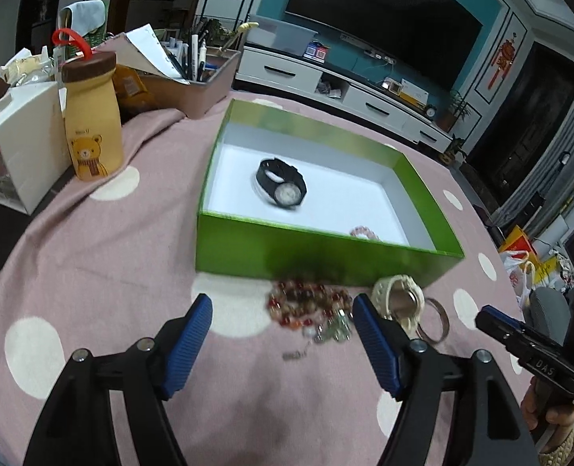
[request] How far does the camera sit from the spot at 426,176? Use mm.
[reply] 528 mm
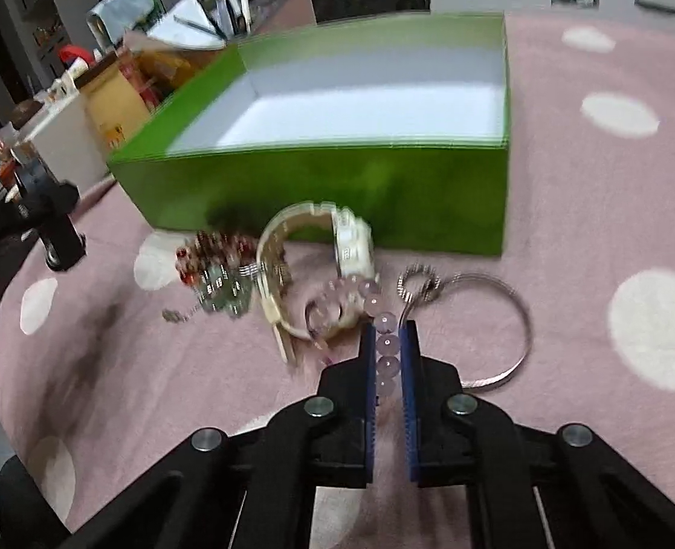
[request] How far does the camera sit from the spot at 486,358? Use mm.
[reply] 155 mm
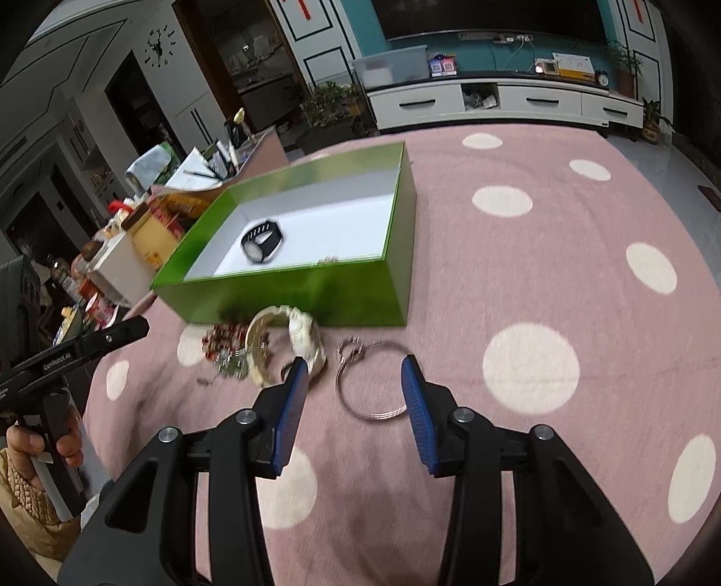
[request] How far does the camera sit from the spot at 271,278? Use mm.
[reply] 194 mm
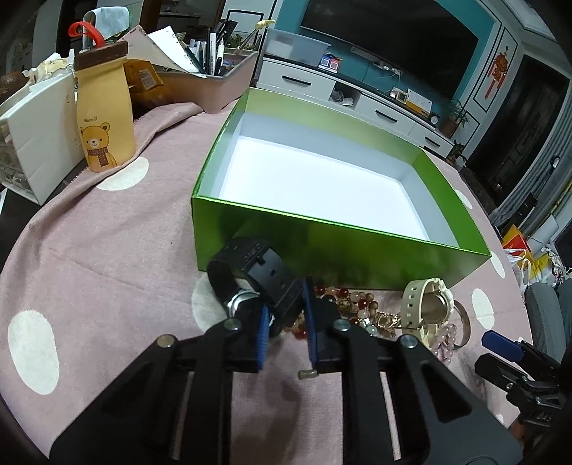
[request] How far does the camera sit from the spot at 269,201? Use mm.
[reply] 212 mm
